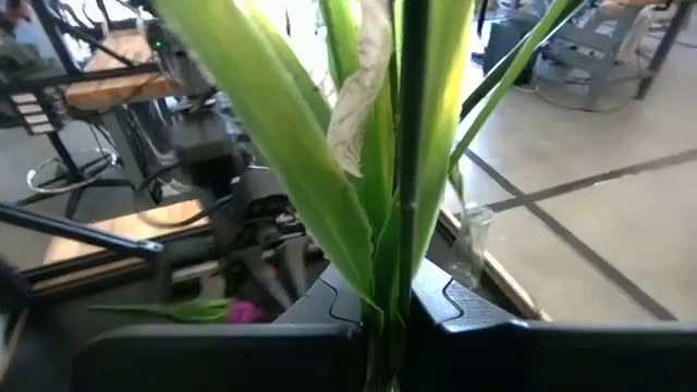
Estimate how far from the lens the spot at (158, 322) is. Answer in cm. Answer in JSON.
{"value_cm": 54.2}
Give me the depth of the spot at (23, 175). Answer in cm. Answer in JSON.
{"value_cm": 226.5}
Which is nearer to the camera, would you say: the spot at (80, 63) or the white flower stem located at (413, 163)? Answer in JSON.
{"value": "white flower stem located at (413, 163)"}
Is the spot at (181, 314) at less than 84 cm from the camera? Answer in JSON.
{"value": true}
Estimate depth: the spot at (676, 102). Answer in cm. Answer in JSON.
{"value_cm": 283.0}
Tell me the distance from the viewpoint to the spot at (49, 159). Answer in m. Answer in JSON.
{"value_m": 2.388}
